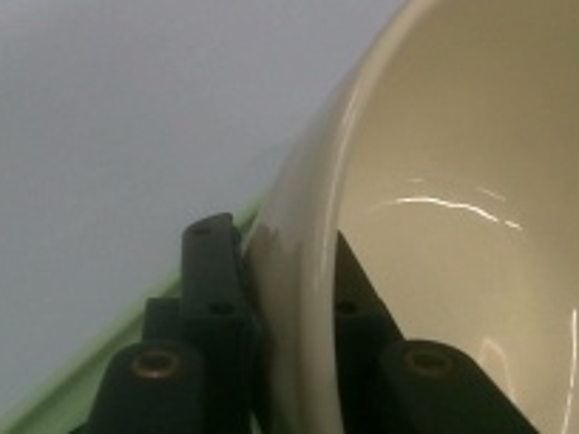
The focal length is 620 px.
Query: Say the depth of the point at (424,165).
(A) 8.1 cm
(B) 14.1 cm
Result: B
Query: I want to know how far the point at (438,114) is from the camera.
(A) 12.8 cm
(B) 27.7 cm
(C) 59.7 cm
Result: A
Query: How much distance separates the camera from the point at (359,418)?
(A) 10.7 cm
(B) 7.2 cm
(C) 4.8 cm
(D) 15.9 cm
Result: B
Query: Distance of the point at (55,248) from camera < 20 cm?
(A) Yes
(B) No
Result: A
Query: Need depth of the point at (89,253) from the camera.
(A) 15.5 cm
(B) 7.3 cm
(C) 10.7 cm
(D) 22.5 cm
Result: A
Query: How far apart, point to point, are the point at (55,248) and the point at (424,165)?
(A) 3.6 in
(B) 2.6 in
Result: A
